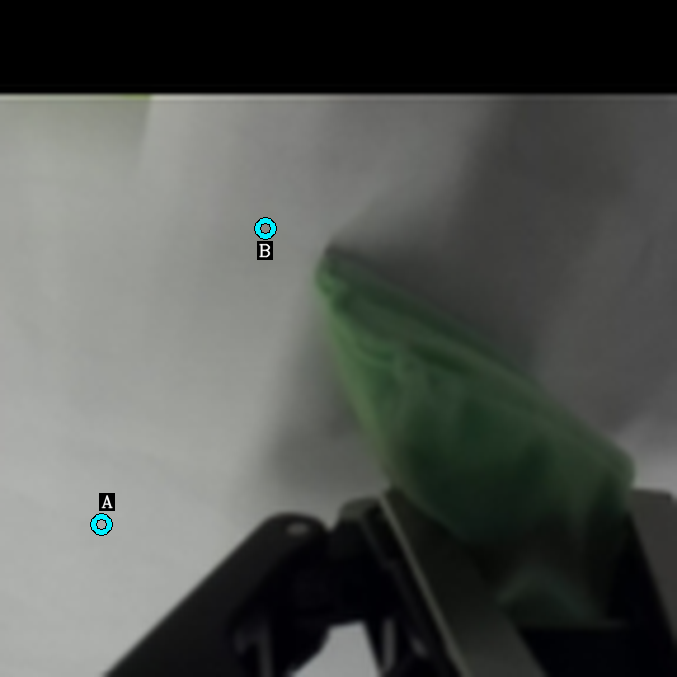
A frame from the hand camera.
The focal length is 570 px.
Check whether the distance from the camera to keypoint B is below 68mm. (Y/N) N
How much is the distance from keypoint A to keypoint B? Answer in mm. Roughly 114mm
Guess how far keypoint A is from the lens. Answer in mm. Roughly 187mm
